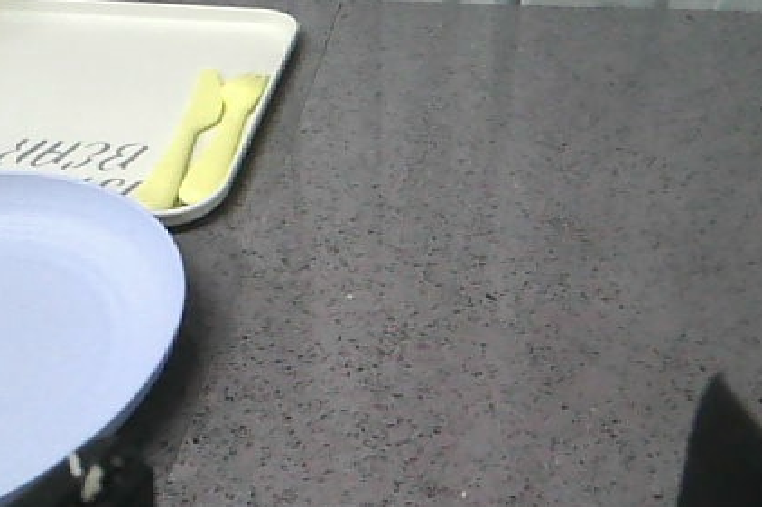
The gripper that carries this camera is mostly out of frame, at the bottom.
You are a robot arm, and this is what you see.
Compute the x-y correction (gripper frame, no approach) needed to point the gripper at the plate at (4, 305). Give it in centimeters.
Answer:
You'd move 18.8 cm to the left and 10.1 cm down.
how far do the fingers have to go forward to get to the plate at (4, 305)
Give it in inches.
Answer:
About 11.2 in.
